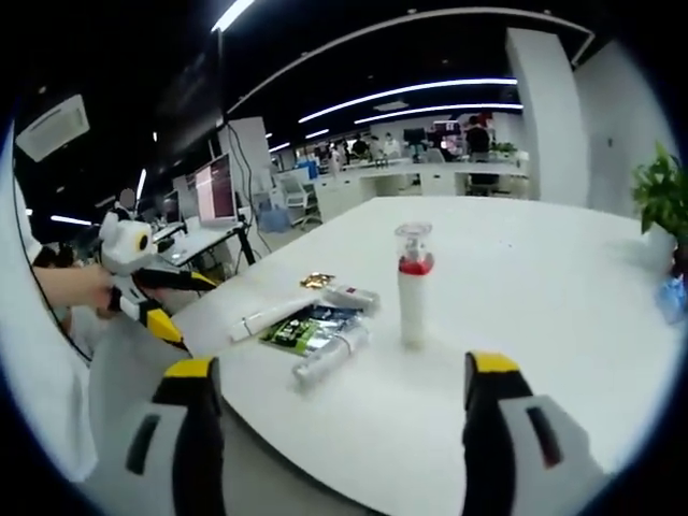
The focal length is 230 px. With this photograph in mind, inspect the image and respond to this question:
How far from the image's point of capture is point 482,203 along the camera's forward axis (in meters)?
0.835

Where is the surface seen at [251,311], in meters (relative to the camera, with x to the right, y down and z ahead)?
(-0.197, 0.117, 0.452)

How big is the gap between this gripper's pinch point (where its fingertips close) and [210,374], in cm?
8.6

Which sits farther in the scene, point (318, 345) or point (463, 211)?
point (463, 211)

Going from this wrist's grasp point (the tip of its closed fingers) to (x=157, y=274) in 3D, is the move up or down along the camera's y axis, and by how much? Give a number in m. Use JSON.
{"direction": "up", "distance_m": 0.029}

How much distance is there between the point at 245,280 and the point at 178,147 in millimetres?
548

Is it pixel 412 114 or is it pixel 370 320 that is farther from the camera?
pixel 412 114

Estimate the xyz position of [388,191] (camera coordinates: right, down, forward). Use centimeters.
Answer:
(70.5, -98.7, 326.6)

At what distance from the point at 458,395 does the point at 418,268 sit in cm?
15.9

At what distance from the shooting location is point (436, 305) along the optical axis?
35.3cm

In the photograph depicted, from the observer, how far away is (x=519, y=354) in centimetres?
20.9

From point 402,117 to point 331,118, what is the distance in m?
1.812

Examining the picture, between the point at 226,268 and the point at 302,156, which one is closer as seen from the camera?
the point at 226,268

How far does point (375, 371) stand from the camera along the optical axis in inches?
10.41

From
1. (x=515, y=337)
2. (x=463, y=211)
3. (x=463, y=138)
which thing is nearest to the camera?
(x=515, y=337)

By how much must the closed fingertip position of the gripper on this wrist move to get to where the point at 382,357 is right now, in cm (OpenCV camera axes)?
(4.4, 8.2, 15.6)

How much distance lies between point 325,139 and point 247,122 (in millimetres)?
2071

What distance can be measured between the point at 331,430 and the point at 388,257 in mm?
425

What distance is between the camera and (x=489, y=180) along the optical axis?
257.0 cm

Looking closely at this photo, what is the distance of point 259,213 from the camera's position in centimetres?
388.7

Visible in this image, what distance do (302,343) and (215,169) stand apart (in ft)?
2.202

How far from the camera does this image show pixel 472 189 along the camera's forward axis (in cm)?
279.3

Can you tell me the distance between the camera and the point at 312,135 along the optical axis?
5242 millimetres

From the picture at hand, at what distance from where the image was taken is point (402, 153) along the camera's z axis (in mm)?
4868

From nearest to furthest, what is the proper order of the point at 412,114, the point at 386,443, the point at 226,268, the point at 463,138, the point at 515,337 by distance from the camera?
1. the point at 386,443
2. the point at 515,337
3. the point at 226,268
4. the point at 463,138
5. the point at 412,114

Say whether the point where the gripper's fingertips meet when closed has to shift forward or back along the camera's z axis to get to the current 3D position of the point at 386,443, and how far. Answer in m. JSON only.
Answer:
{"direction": "forward", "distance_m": 0.041}

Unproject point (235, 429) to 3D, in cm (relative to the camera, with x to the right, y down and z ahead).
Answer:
(-13.4, 21.9, 20.0)
